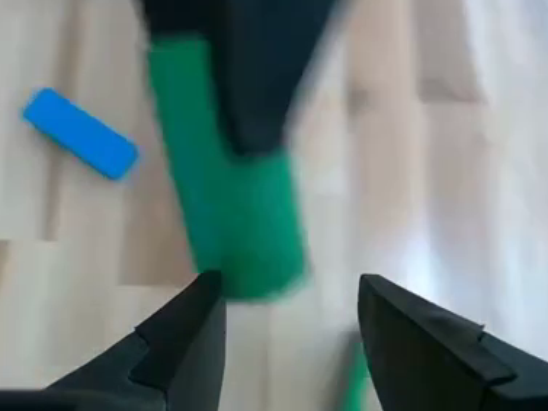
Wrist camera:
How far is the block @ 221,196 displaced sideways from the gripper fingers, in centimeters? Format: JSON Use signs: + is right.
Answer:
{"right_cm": -1.8}
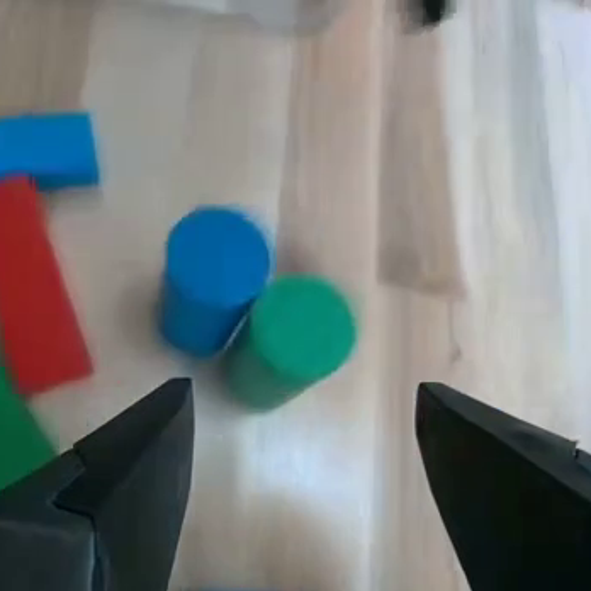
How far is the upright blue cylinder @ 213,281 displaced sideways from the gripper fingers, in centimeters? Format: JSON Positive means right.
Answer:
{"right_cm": -2.4}
